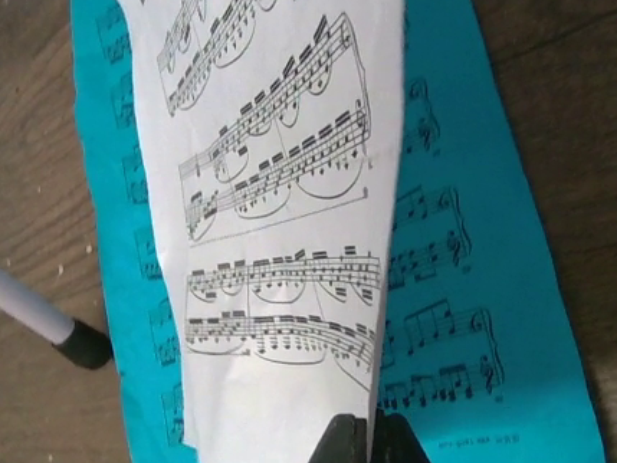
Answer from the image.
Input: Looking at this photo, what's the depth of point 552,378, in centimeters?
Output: The camera is 14.9 cm from point 552,378.
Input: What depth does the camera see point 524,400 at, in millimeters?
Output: About 153 mm.
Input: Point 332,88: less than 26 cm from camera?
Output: Yes
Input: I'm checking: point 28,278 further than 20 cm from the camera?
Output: Yes
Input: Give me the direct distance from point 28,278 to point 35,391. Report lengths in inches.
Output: ~2.8 in
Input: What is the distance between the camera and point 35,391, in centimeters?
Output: 35.2 cm, roughly.
